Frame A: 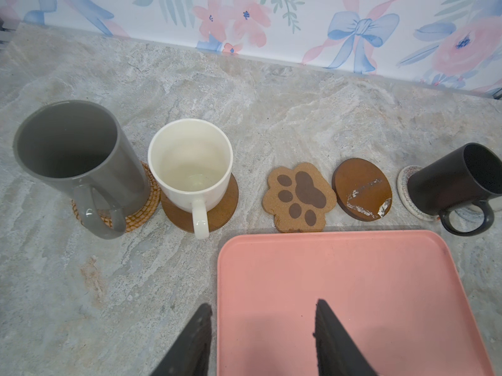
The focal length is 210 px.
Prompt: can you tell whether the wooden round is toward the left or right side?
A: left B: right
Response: B

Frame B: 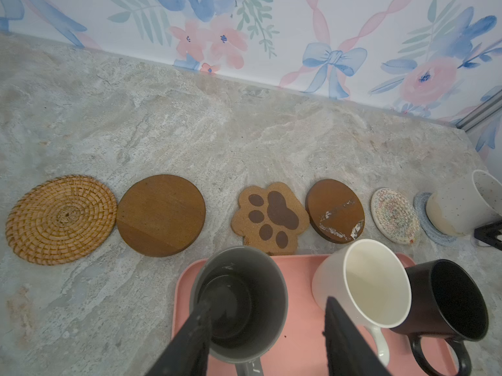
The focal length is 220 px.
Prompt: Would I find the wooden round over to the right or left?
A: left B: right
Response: A

